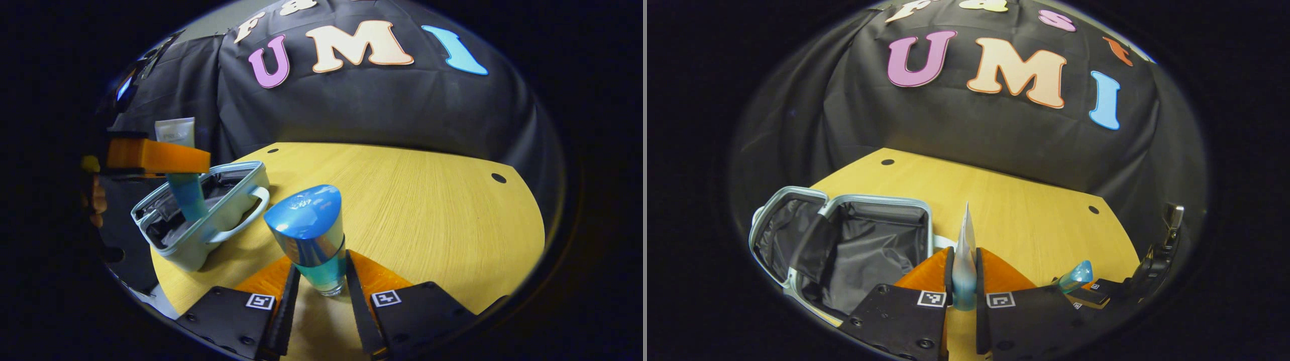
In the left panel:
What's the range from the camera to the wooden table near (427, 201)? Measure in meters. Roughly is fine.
0.25 m.
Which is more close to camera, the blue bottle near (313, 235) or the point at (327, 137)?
The blue bottle near (313, 235) is closer to the camera.
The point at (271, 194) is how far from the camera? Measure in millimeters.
Depth: 373 mm.
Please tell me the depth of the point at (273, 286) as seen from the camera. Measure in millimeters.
82 mm from the camera.
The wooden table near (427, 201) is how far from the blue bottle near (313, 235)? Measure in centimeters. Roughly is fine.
My estimate is 26 cm.
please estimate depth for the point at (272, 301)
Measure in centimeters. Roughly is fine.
Somewhere near 6 cm.
